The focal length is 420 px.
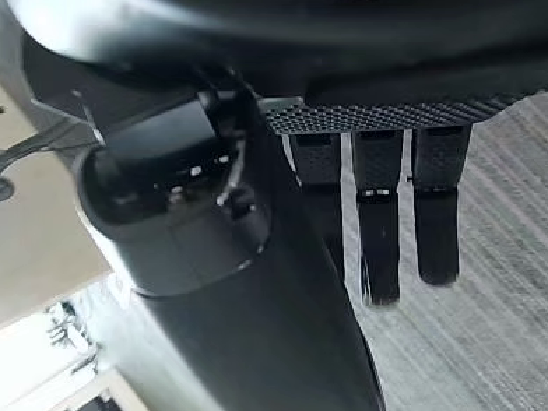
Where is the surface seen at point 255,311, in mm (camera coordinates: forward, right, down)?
(68, -3, 18)

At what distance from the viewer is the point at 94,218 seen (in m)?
0.066

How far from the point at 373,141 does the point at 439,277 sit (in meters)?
0.065

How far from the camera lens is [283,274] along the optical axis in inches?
2.69

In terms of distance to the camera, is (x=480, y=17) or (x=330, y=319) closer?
(x=480, y=17)

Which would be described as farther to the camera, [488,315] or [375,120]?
[488,315]

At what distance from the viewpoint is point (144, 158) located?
0.065 m

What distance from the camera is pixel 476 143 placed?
0.669 metres

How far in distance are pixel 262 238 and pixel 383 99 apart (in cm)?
2.9

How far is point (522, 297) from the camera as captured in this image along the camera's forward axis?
0.700 metres

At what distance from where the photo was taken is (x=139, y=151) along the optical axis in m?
0.064

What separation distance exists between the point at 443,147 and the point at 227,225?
9.0cm

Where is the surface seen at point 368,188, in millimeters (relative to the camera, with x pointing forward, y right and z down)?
(146, 33, -6)

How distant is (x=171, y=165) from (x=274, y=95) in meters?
0.019

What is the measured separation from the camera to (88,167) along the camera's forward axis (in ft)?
0.230

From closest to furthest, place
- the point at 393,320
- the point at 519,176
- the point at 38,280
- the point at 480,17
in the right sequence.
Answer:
the point at 480,17
the point at 519,176
the point at 393,320
the point at 38,280

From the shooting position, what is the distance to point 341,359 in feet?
0.252

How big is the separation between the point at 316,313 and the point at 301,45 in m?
0.043

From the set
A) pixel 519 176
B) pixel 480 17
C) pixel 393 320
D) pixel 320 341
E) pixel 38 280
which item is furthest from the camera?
pixel 38 280

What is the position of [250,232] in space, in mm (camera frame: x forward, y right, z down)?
(64, -3, 4)

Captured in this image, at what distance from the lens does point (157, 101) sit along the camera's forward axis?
0.061 meters

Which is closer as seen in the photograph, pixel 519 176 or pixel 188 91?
pixel 188 91
